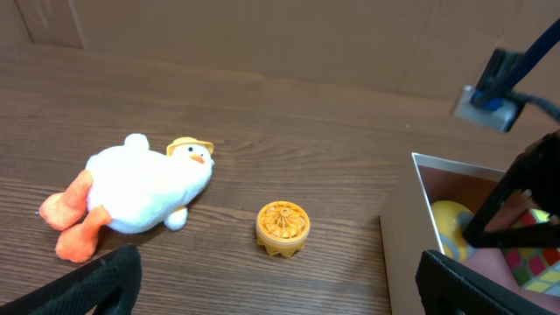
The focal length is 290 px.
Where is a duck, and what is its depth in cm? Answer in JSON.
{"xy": [136, 185], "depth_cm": 23.6}
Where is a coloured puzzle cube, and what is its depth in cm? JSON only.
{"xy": [534, 262], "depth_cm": 26.1}
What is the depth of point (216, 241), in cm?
27.3
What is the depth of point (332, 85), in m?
0.596
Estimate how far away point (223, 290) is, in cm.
23.7
